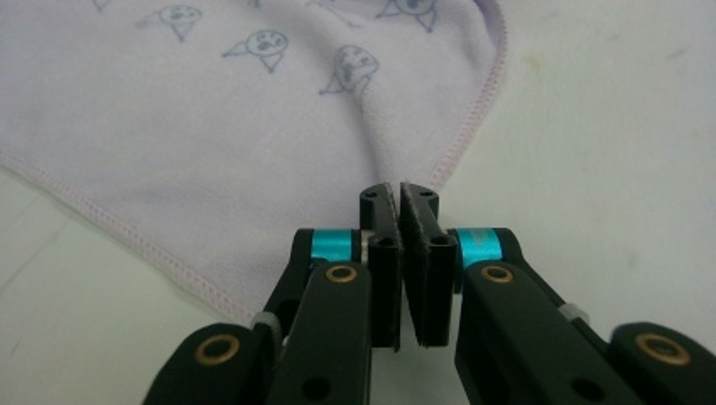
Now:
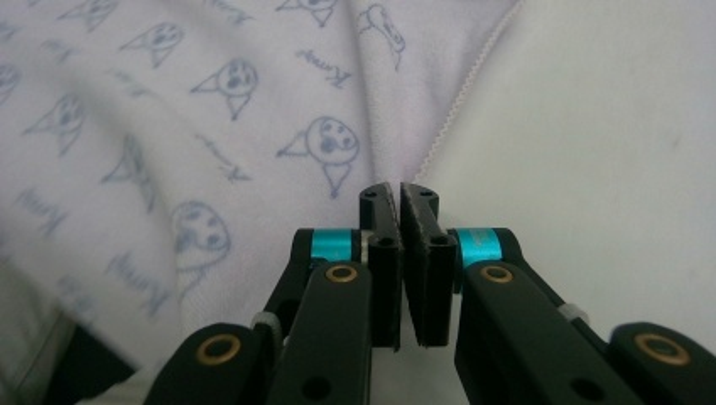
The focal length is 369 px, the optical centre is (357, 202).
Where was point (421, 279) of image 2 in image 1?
on the gripper
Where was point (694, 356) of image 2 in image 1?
on the gripper
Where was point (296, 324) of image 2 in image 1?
on the gripper
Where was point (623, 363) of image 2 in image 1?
on the gripper
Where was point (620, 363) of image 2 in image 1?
on the gripper
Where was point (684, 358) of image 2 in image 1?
on the gripper
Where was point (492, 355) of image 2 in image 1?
on the gripper
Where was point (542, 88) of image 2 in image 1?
[490, 185]
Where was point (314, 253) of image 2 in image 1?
on the gripper
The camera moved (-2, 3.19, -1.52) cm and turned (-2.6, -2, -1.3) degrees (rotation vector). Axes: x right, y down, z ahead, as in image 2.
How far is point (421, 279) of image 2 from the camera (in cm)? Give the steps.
In image 1: it moves with the camera, so can't triangulate
Depth ≈ 8.0 cm
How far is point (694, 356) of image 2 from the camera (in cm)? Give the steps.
In image 1: it moves with the camera, so can't triangulate
Depth ≈ 5.2 cm
